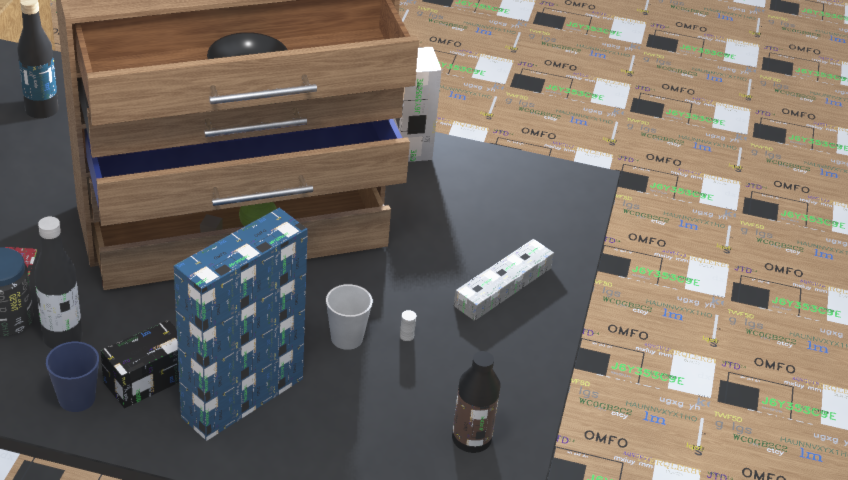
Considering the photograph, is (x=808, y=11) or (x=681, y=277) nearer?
(x=681, y=277)

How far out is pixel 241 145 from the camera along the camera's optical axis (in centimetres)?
234.2

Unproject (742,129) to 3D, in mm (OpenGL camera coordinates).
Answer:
(954, 331, -4393)

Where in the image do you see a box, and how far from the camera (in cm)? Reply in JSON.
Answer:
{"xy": [241, 321], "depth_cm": 204.1}

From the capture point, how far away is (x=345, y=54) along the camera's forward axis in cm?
210.3

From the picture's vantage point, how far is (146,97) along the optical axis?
204.6 centimetres

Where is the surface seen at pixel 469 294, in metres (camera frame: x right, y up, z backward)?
(0.073, -0.088, -2.360)

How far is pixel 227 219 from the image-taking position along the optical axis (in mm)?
2490

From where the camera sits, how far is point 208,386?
6.778 ft

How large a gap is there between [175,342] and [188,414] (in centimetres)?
11.3

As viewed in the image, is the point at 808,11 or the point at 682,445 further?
the point at 808,11

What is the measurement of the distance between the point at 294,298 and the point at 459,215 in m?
0.532

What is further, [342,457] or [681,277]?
[681,277]

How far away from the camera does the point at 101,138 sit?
212.7cm

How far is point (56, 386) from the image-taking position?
2121 mm

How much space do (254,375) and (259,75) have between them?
0.435m

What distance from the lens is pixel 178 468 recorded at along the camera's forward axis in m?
2.095

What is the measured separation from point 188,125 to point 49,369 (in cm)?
40.6
